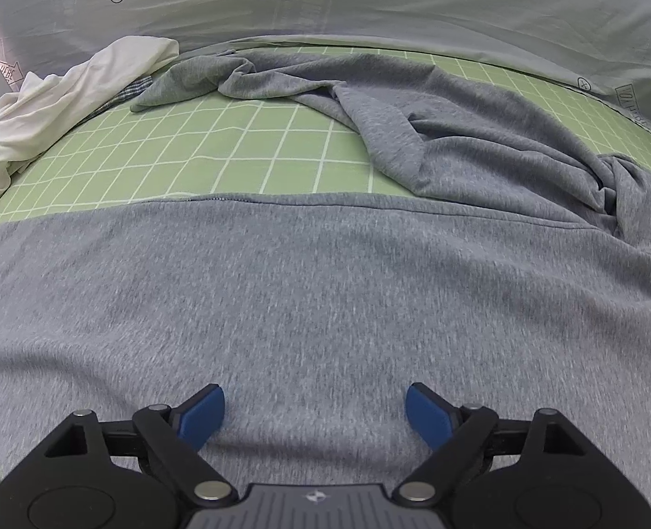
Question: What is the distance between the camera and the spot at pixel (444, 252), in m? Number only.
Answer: 0.194

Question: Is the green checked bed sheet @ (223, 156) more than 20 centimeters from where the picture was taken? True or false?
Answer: True.

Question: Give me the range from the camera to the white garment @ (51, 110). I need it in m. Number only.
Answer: 0.314

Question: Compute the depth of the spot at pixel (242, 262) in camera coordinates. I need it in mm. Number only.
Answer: 202

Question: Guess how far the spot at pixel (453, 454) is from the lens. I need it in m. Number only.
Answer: 0.069

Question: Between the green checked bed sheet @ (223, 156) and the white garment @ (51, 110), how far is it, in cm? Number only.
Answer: 29.9

